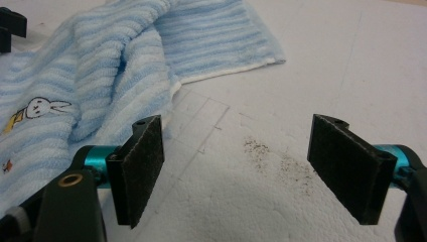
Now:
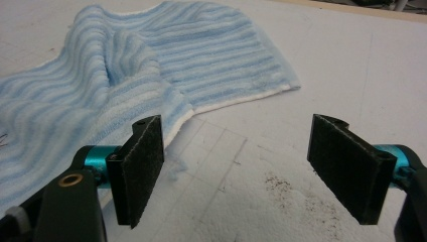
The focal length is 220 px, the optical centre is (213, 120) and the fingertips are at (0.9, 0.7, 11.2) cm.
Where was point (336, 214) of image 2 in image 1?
[310, 173]
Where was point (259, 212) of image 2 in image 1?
[235, 171]
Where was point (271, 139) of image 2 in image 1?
[253, 108]
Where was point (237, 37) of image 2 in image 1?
[227, 14]
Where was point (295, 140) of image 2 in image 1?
[276, 109]
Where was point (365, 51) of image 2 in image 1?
[352, 29]
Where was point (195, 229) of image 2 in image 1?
[174, 186]
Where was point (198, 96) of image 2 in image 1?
[184, 67]
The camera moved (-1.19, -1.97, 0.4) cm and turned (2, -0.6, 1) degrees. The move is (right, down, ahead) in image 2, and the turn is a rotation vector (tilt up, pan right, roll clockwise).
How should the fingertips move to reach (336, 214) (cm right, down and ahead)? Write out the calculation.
Same point in image 1: (310, 173)
Lens distortion: small
Without the rotation = (310, 173) rotated by (-2, 0.6, -1) degrees = (315, 180)
Disparity in y = 180 - 214 = -34 px
Pixels from centre = 180 - 120 = 60 px
Depth = (focal length * move down - pixels from centre * move ahead) / disparity = (220 * (-1.97) - 60 * 0.4) / (-34) = (-433.4 - 24) / (-34) = -457.4 / (-34) = 13.5 cm
Right of the camera = (x - centre x) * depth / focal length = (336 - 213) * 13.5 / 220 = 7.5 cm
Down from the camera = (y - centre y) * depth / focal length = (214 - 120) * 13.5 / 220 = 5.8 cm
From the fingertips = (right, down, depth) - fingertips = (7.5, 5.8, 13.5) - (0.9, 0.7, 11.2) = (6.6, 5.1, 2.3) cm
Between the fingers? no
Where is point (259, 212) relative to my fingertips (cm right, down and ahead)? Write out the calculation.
Same point in image 1: (235, 171)
Lens distortion: small
Without the rotation = (235, 171) rotated by (-2, 0.6, -1) degrees = (238, 179)
Disparity in y = 179 - 212 = -33 px
Pixels from centre = 179 - 120 = 59 px
Depth = (focal length * move down - pixels from centre * move ahead) / disparity = (220 * (-1.97) - 59 * 0.4) / (-33) = (-433.4 - 23.6) / (-33) = -457 / (-33) = 13.8 cm
Right of the camera = (x - centre x) * depth / focal length = (259 - 213) * 13.8 / 220 = 2.9 cm
Down from the camera = (y - centre y) * depth / focal length = (212 - 120) * 13.8 / 220 = 5.8 cm
From the fingertips = (right, down, depth) - fingertips = (2.9, 5.8, 13.8) - (0.9, 0.7, 11.2) = (2.0, 5.1, 2.6) cm
Between the fingers? no
